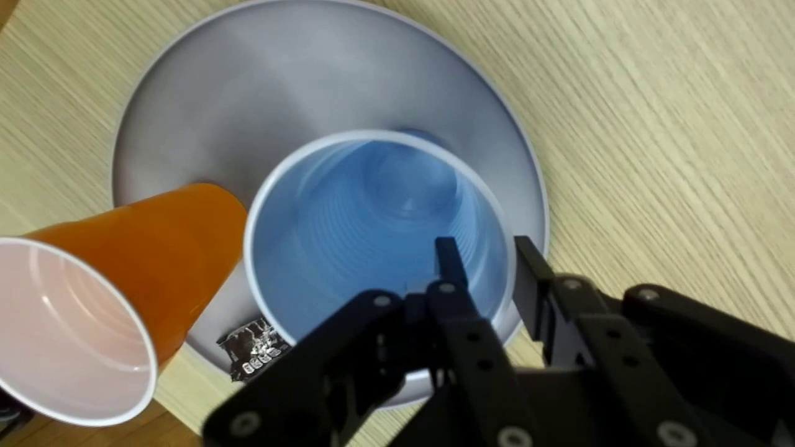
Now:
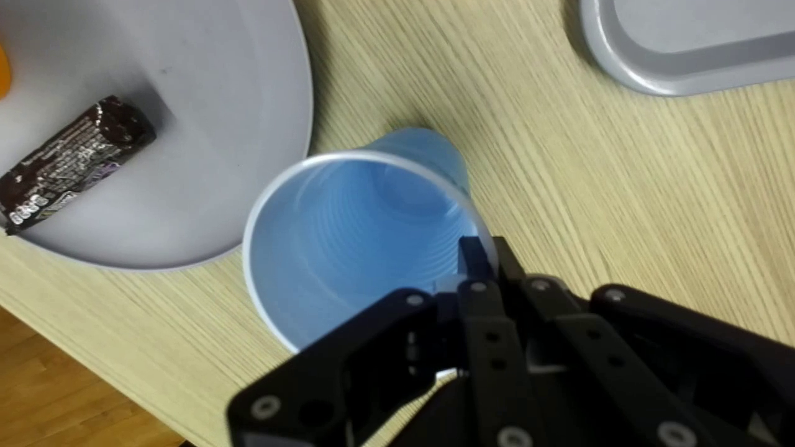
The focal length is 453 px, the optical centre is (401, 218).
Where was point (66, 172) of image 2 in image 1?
hidden
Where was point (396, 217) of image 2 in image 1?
hidden
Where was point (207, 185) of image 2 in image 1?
hidden
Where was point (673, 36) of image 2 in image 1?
out of view
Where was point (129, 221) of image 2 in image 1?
hidden
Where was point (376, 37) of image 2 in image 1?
[608, 180]
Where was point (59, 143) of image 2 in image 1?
hidden
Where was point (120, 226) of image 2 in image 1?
hidden
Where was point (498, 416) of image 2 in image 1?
on the gripper
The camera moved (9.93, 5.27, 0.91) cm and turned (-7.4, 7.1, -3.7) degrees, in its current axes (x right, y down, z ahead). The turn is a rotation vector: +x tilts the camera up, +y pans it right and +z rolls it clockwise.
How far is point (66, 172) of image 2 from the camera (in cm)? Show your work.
Match in image 1: hidden, so can't triangulate
Depth ~ 26.8 cm
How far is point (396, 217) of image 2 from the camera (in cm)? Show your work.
Match in image 1: hidden, so can't triangulate
Depth ~ 26.2 cm
